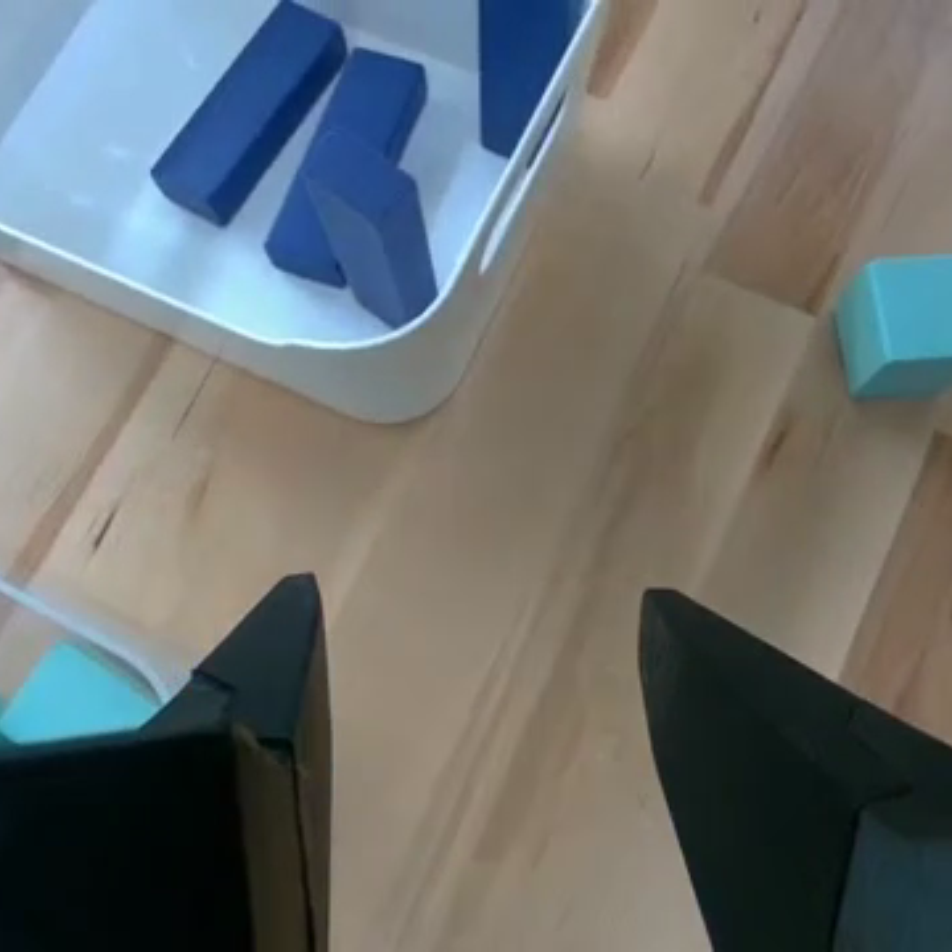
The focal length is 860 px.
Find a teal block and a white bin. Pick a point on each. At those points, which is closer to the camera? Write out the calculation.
Teal block: at (918, 339), depth: about 22.9 cm
White bin: at (11, 104), depth: about 28.9 cm
Depths: 22.9 < 28.9
Closer: teal block
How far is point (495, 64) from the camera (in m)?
0.234
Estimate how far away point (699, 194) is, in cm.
27.7
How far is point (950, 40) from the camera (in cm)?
28.6
